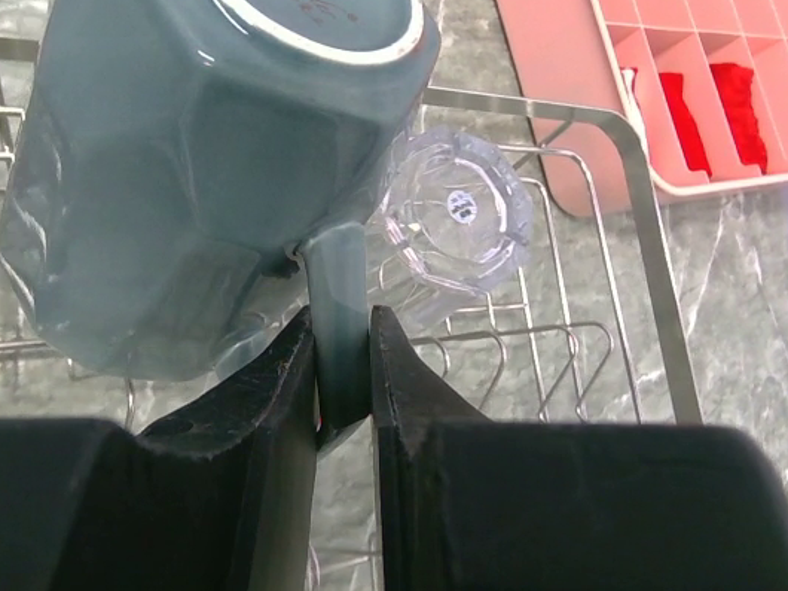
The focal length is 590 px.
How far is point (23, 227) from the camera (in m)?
0.12
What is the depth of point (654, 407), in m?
0.40
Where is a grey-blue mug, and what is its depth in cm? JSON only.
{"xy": [241, 43], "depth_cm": 8.3}
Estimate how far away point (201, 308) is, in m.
0.12
